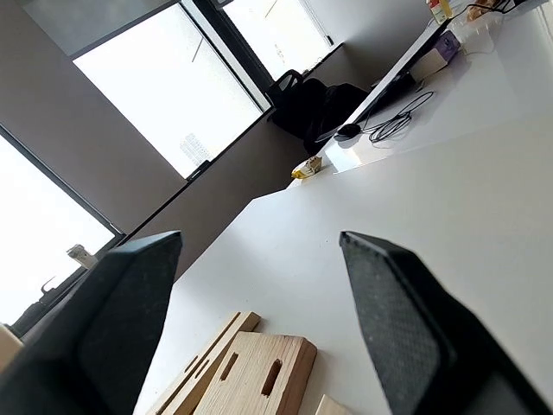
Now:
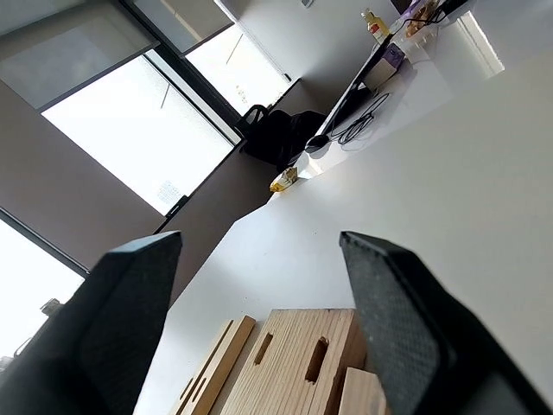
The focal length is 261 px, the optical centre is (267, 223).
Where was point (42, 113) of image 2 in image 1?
[74, 61]
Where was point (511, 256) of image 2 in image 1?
[504, 333]
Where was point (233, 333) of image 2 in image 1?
[239, 324]
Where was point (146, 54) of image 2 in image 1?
[182, 2]
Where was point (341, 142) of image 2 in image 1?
[372, 139]
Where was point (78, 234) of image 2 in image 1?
[104, 188]
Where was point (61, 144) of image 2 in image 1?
[92, 96]
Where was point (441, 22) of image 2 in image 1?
[509, 13]
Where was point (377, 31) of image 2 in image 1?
[436, 6]
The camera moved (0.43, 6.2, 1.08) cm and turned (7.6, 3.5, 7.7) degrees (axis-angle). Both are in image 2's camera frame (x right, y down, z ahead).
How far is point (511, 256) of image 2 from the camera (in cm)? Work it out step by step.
Match in image 1: (504, 333)
Lens distortion: small
With the camera's turn undone = (504, 333) rotated by (-7.6, -3.5, -7.7) degrees = (503, 336)
Shift in y = 336 - 256 = 80 px
Pixels from centre = 336 - 223 = 113 px
Depth = (focal length × move down - pixels from centre × move ahead) / shift = (261 × 6.2 - 113 × 1.08) / 80 = (1618.2 - 122.04) / 80 = 1496.16 / 80 = 18.7 cm
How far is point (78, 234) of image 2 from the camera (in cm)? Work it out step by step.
Match in image 1: (104, 188)
Lens distortion: small
With the camera's turn undone = (104, 188) rotated by (-7.6, -3.5, -7.7) degrees = (81, 246)
Shift in y = 246 - 234 = 12 px
Pixels from centre = 246 - 223 = 23 px
Depth = (focal length × move down - pixels from centre × move ahead) / shift = (261 × 6.2 - 23 × 1.08) / 12 = (1618.2 - 24.84) / 12 = 1593.36 / 12 = 132.8 cm
